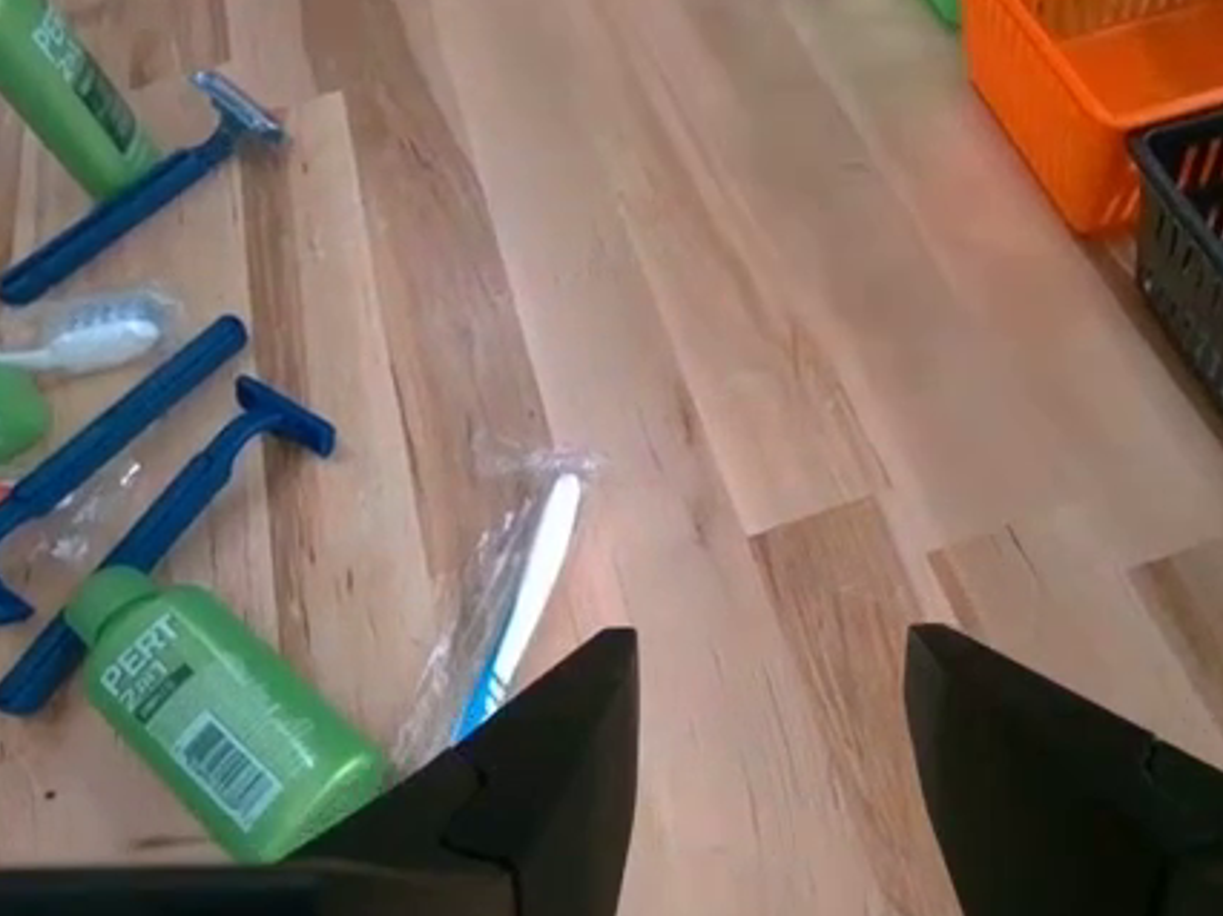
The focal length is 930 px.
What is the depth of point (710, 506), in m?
0.266
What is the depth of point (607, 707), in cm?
8.3
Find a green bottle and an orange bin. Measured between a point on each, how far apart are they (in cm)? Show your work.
Green bottle: at (64, 107), depth ~ 32.8 cm
Orange bin: at (1103, 58), depth ~ 33.7 cm
Difference across the image ~ 37.6 cm
Depth difference = 33.7 - 32.8 = 0.9 cm
Distance = sqrt(difference across the image**2 + depth difference**2) = sqrt(37.6**2 + 0.9**2) = 37.6 cm
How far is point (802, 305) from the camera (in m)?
0.299
